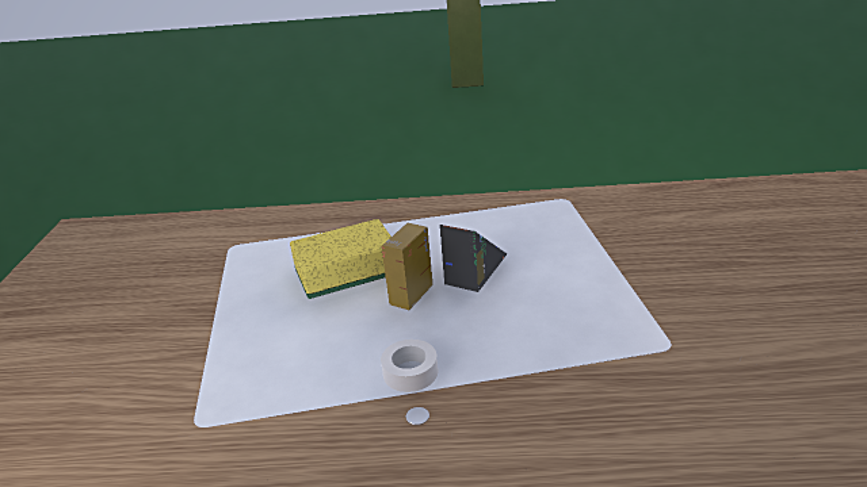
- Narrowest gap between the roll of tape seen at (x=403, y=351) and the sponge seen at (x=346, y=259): 13.6 cm
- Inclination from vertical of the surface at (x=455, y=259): 0 degrees
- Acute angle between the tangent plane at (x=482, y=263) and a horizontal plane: 90 degrees
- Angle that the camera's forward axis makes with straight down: 59 degrees
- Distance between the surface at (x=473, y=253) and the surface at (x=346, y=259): 14.2 cm
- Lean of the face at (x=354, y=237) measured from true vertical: 90 degrees
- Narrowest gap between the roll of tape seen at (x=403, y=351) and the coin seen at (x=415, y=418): 2.1 cm
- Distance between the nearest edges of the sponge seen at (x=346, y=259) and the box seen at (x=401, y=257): 2.2 cm
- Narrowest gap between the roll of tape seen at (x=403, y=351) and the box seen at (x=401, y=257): 7.0 cm
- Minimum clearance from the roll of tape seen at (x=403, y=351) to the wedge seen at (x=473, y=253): 11.5 cm
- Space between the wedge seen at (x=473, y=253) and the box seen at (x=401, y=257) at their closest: 1.3 cm
